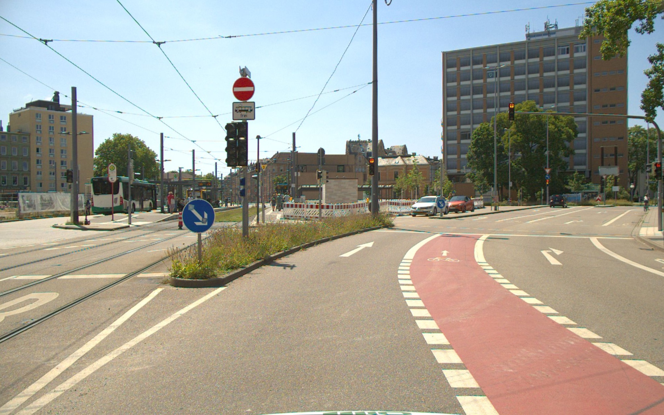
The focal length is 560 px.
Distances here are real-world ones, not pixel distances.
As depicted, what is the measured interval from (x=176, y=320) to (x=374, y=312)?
8.65 feet

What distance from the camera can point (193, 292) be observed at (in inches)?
358

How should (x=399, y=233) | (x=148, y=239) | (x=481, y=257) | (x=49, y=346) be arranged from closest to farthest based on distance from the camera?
(x=49, y=346) → (x=481, y=257) → (x=148, y=239) → (x=399, y=233)

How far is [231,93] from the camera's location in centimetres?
1417

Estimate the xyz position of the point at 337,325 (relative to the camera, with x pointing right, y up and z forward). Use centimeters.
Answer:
(-1, -143, 689)

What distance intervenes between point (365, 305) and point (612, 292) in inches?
179

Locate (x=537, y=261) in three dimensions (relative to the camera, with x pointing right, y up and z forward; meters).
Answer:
(5.05, -1.39, 14.12)

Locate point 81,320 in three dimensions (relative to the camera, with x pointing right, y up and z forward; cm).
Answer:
(-324, -140, 707)

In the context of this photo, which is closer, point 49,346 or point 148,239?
point 49,346

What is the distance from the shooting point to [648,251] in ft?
56.2

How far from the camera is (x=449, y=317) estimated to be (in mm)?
7319

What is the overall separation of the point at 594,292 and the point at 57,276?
10216 millimetres

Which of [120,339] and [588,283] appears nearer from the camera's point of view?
[120,339]

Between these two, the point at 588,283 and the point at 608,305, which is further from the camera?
the point at 588,283

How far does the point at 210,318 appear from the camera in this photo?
23.8ft

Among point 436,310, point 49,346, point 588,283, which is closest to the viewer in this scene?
point 49,346

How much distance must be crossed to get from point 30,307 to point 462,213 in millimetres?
36708

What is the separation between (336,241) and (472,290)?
986cm

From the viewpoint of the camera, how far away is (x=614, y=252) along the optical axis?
16.7 meters

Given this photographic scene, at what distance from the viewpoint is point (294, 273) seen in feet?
37.8

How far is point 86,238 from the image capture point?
2272 cm

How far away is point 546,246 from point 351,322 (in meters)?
13.2

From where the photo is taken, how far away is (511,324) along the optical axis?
700 centimetres
